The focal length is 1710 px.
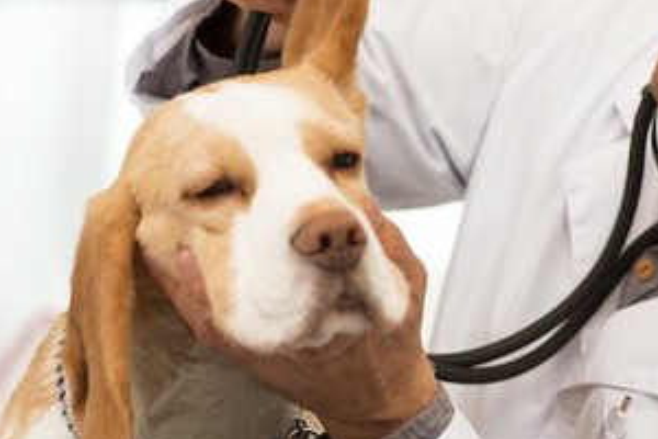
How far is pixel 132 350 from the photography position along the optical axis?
40.8 inches

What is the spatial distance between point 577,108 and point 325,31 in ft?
1.44

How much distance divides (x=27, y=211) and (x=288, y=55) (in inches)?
59.7

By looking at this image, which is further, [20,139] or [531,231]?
[20,139]

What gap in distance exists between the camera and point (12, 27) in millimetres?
2457

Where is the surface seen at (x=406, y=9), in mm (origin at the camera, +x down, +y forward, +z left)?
(-184, 1504, -69)

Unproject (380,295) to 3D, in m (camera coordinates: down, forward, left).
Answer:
(0.04, 0.91, -0.03)

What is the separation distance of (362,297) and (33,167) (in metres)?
1.73

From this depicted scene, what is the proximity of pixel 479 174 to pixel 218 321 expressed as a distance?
1.94ft

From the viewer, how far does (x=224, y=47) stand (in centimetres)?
129

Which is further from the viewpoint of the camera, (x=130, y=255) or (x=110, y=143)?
(x=110, y=143)

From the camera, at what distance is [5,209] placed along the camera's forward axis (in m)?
2.55

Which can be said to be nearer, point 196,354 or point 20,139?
point 196,354

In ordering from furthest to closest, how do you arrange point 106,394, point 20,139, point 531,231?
point 20,139 > point 531,231 > point 106,394

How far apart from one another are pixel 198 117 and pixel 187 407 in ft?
0.60

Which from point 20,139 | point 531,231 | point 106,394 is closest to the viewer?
point 106,394

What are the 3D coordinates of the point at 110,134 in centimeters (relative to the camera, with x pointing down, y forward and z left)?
(-12, 255, 32)

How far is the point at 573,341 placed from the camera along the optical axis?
1.32 m

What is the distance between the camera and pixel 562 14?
153 cm

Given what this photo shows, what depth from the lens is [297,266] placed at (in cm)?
88

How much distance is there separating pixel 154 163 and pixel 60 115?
62.7 inches

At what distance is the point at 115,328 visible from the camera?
3.07 ft

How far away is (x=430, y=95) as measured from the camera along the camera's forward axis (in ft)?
4.84
